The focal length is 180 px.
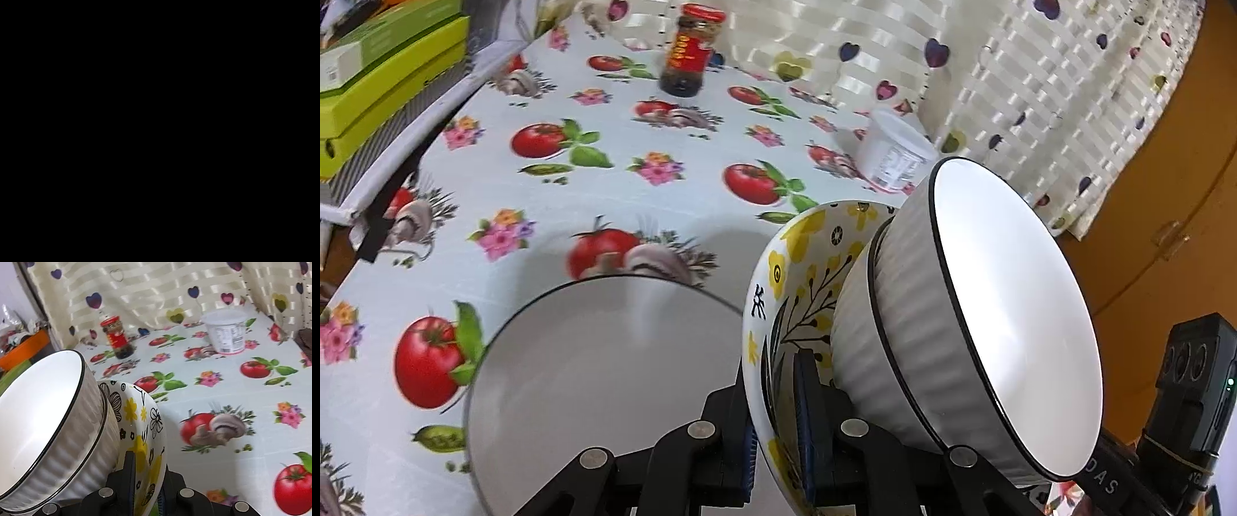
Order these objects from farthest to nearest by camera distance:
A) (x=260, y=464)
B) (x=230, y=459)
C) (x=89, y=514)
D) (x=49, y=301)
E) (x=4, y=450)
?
(x=49, y=301) → (x=230, y=459) → (x=260, y=464) → (x=4, y=450) → (x=89, y=514)

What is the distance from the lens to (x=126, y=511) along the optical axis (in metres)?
0.062

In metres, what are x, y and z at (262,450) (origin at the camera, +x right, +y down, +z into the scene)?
(0.145, 0.077, 0.202)

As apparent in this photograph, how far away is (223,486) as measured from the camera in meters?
0.185

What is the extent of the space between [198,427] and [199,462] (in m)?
0.059

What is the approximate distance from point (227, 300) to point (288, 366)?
37.4cm

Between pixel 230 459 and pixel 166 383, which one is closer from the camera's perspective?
pixel 230 459

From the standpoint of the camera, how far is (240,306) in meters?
0.558

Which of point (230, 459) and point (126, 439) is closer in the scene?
point (126, 439)

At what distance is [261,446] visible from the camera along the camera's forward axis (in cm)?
20.8

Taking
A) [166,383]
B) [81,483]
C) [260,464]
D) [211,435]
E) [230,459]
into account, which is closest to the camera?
[81,483]

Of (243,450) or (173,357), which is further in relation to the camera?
(173,357)

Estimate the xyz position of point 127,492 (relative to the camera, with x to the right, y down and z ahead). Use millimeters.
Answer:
(-13, 47, 73)

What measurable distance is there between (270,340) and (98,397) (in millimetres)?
464

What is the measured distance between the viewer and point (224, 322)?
355 millimetres

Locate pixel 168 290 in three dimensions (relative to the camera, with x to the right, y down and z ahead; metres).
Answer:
(0.050, -0.349, 0.571)

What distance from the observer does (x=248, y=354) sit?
0.389m

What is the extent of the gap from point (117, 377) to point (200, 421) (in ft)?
0.925

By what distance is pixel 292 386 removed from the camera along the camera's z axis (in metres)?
0.266

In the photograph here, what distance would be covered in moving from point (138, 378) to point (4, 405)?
33.5cm

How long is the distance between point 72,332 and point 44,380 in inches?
25.88

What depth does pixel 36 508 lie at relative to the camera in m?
0.063

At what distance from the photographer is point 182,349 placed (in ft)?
1.649
